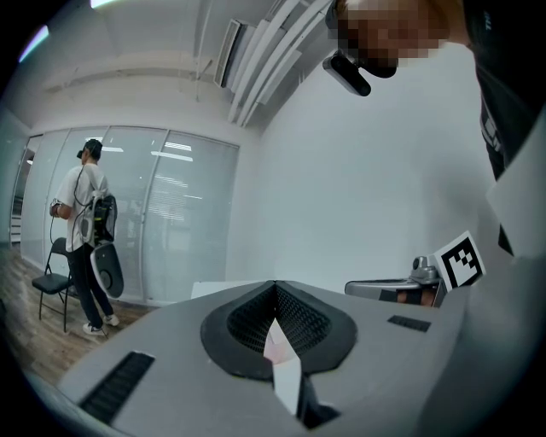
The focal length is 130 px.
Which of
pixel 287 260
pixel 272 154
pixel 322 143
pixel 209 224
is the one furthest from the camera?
pixel 209 224

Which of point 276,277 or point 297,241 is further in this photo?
point 276,277

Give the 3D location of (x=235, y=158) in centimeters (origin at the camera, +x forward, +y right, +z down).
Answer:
(174.4, -56.9, -88.7)

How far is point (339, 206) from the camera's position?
1.958ft

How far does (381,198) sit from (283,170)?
2.826 ft

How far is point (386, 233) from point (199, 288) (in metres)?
0.967

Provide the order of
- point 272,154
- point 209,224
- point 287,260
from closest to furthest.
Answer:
point 287,260
point 272,154
point 209,224

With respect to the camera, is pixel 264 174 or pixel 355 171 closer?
pixel 355 171

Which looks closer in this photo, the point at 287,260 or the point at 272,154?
the point at 287,260

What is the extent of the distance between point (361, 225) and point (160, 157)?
216.9 centimetres

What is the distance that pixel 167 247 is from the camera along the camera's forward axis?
1.298 m

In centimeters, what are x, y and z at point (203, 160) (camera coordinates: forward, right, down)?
(153.5, -95.5, -78.6)

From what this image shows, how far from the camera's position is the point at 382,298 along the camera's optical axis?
4.60 inches

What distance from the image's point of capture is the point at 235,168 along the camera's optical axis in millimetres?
1742

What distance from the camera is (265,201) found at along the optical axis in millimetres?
1401

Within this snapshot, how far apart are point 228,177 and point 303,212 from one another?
1.303m

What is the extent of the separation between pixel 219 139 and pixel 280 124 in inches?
36.00

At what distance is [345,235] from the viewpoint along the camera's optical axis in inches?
21.55

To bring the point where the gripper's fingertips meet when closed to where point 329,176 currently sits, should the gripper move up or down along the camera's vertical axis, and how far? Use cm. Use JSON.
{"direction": "up", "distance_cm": 29.0}

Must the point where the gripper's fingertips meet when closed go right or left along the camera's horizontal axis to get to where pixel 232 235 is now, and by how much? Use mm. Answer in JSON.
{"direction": "left", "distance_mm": 558}

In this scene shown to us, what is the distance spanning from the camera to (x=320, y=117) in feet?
2.439

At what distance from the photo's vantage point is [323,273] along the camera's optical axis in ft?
2.051

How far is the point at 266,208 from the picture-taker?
53.28 inches

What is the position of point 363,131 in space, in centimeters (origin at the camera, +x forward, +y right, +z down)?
(48.1, 43.3, -42.8)

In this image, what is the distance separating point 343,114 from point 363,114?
13.9 cm

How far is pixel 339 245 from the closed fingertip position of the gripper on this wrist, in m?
0.555

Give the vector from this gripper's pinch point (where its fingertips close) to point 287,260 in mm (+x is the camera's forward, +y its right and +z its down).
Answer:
(814, 90, 259)
